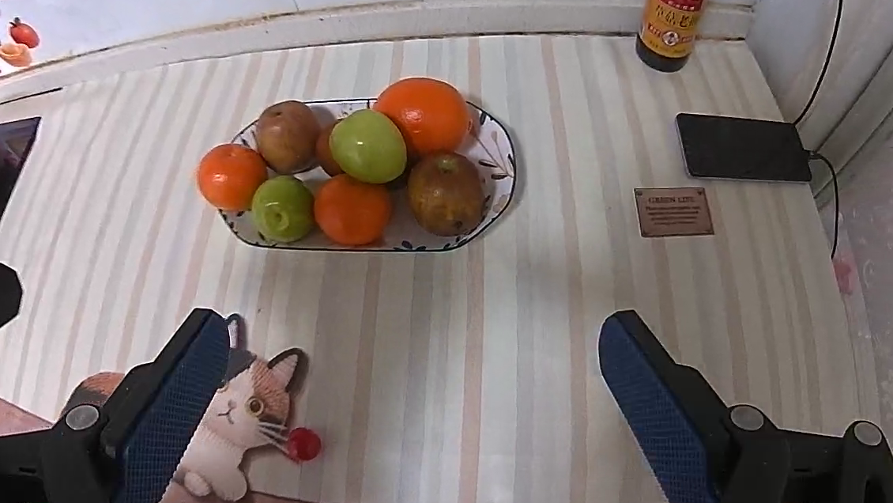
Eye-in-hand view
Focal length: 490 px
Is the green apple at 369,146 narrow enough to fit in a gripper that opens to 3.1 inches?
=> yes
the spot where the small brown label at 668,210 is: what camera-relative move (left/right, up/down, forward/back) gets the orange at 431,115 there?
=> right by 8.5 inches, down by 3.2 inches, forward by 0.3 inches
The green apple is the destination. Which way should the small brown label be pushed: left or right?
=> left
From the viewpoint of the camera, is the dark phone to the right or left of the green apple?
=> right
